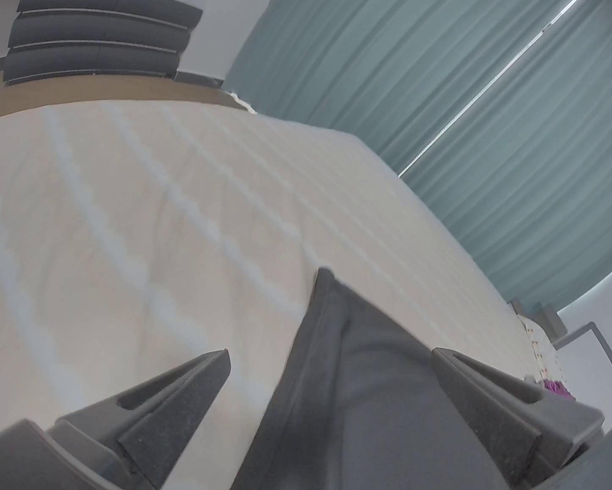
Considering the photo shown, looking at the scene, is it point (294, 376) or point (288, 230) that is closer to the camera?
point (294, 376)

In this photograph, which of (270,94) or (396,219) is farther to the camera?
(270,94)

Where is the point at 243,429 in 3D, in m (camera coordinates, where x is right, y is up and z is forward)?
(-0.040, -0.109, 0.106)

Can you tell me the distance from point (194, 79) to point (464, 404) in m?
2.271

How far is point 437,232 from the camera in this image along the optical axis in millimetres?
776

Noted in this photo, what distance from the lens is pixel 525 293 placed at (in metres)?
1.146

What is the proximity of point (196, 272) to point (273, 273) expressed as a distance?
68 mm

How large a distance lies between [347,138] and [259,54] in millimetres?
1273

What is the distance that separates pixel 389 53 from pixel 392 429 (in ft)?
5.484

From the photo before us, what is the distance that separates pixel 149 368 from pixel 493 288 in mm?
1357

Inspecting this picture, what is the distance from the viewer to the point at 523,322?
0.927 m

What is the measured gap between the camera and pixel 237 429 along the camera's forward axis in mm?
105

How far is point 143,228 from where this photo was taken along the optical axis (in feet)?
0.500

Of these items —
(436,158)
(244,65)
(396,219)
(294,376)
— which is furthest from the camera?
(244,65)

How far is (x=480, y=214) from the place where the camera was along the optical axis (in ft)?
3.702

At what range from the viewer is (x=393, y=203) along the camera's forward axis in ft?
2.012

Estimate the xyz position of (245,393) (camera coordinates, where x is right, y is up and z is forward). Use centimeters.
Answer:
(-4.0, -9.3, 12.2)

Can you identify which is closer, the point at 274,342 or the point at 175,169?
the point at 274,342

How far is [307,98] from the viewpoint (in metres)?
1.380

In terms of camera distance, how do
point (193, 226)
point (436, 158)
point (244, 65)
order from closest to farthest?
point (193, 226) < point (436, 158) < point (244, 65)

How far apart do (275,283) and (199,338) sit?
0.266 ft

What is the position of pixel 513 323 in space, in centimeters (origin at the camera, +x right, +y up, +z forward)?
(101.9, -39.4, 76.7)

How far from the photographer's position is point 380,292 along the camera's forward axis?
0.901ft
